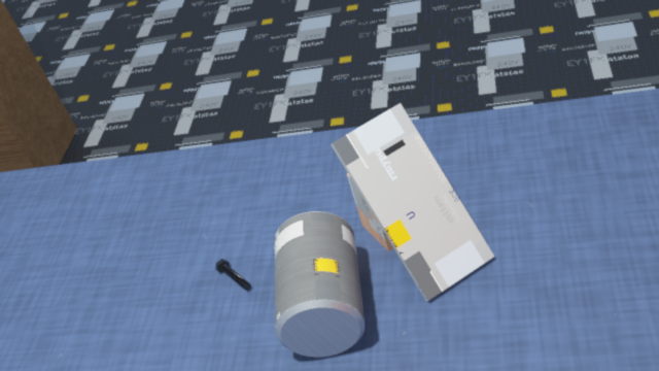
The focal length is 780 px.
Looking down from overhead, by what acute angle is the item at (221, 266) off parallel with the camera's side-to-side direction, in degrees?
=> 48 deg.
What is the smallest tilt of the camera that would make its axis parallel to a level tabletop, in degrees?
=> 41 deg.
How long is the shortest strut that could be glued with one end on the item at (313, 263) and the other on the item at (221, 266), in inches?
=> 1.6 inches.
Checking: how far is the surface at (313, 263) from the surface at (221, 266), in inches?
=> 5.8 inches.
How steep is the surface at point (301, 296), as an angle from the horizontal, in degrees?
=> 10 deg.
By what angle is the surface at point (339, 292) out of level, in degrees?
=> 40 deg.
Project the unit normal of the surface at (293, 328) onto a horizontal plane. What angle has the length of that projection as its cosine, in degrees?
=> 0 deg.
